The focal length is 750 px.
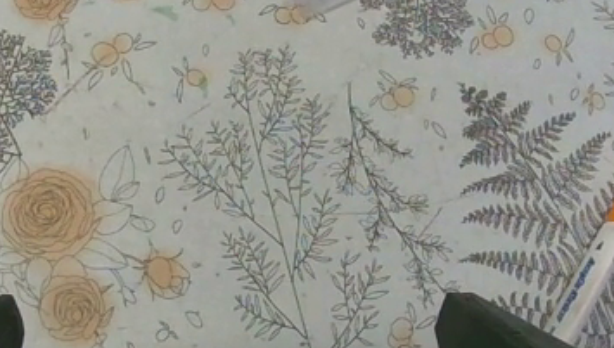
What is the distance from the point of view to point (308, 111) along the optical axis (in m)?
0.336

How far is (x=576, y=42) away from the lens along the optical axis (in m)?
0.370

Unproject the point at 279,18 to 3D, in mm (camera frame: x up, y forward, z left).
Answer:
(71, 351, 14)

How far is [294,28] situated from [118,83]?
8.5 cm

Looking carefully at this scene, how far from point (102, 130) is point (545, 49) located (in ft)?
0.683

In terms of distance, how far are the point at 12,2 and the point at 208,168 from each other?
120 mm

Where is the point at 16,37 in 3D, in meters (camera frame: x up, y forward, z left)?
(0.061, 0.327, 0.131)

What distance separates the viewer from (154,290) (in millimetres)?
297

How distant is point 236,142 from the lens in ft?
1.067

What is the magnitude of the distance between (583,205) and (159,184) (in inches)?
7.27

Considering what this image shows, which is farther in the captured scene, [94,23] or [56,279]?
[94,23]

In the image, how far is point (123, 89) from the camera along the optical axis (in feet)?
1.070

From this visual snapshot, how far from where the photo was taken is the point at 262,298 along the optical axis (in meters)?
0.302

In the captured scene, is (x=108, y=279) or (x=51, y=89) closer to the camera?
(x=108, y=279)

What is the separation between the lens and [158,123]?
323 millimetres

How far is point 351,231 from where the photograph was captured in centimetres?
31.9

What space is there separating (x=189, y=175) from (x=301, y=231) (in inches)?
2.09

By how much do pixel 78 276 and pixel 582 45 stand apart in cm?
25.4

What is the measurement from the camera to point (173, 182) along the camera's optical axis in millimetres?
314

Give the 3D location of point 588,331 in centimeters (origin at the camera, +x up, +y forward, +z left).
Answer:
(-6.6, 31.9, -11.6)

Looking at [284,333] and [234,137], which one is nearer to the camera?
[284,333]
